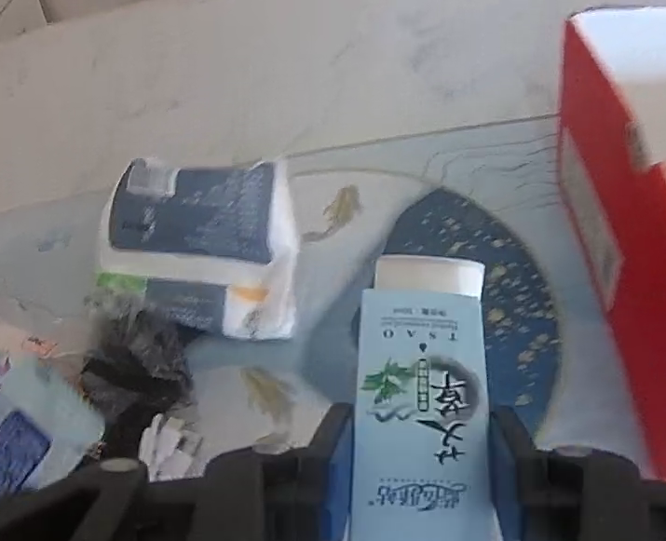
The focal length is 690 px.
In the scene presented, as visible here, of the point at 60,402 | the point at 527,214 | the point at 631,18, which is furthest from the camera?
the point at 527,214

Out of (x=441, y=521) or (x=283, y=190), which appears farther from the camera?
(x=283, y=190)

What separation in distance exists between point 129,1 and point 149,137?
93.4cm

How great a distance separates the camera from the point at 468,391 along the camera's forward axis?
5.34 inches

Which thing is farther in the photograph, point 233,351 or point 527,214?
point 527,214

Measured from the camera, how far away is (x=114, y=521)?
77 millimetres

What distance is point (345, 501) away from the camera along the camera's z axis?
113 mm

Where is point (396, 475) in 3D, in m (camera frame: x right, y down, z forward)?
(0.011, 0.039, 0.126)

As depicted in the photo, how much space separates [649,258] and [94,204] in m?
0.346

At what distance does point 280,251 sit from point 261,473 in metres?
0.238

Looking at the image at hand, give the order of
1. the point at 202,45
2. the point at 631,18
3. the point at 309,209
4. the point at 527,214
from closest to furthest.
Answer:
the point at 631,18
the point at 527,214
the point at 309,209
the point at 202,45

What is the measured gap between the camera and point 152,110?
1.673 feet

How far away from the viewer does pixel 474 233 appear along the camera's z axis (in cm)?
37.1

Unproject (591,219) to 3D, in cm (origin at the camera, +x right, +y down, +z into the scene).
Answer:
(12.5, -2.5, 32.2)

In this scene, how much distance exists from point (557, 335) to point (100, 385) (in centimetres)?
21.5

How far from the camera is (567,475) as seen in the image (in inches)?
3.76

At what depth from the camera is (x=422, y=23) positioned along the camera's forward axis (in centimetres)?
53.5

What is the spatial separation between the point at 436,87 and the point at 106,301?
0.896 ft

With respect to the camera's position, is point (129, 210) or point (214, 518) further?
point (129, 210)

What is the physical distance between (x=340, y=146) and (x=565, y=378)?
0.707 feet

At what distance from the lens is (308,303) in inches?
14.02

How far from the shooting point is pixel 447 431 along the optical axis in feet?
0.429

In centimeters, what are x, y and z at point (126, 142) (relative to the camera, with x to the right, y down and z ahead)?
(-15.2, -9.1, 48.6)
